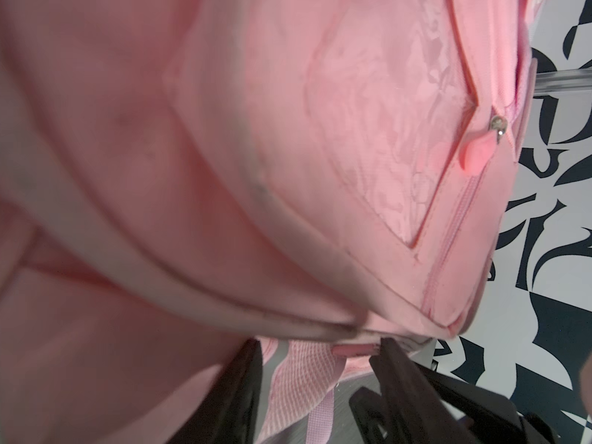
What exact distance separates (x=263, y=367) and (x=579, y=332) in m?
0.750

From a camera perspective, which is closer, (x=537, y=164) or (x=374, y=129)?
(x=374, y=129)

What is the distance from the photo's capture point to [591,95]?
1.662ft

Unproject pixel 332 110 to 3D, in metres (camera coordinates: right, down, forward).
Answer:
(0.010, -0.028, 0.066)

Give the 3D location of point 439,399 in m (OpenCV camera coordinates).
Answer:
(0.037, 0.043, 0.063)

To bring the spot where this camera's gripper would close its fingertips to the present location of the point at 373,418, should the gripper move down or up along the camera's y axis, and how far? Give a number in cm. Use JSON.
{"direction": "down", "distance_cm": 4.4}

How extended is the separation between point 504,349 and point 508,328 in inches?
1.87

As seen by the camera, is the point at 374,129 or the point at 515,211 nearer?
the point at 374,129

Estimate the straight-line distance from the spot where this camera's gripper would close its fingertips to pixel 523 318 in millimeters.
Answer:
725

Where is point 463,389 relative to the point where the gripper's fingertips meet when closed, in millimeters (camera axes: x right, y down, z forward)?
(89, 42, 43)

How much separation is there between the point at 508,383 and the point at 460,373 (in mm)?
102

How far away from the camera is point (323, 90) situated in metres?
0.063

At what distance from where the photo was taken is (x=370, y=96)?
0.074 metres

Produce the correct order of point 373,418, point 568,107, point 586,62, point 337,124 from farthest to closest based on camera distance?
1. point 568,107
2. point 586,62
3. point 373,418
4. point 337,124

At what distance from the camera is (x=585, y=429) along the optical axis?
48.1 centimetres

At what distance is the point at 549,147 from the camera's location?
548mm

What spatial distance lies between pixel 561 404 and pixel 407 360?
2.515 feet

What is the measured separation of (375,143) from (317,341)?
0.070 m

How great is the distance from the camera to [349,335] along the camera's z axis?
0.099m

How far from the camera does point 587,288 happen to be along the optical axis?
0.491 metres

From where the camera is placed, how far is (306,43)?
2.25 inches

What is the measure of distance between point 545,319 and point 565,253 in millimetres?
149

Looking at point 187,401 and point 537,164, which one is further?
point 537,164

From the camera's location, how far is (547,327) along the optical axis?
1.732 feet

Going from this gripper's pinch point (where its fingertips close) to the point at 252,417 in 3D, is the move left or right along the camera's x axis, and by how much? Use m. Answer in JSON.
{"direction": "left", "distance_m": 0.022}

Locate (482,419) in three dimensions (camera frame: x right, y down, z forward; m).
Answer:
(0.102, 0.100, 0.130)

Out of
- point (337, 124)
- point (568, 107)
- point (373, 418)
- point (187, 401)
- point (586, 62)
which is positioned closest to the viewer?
point (337, 124)
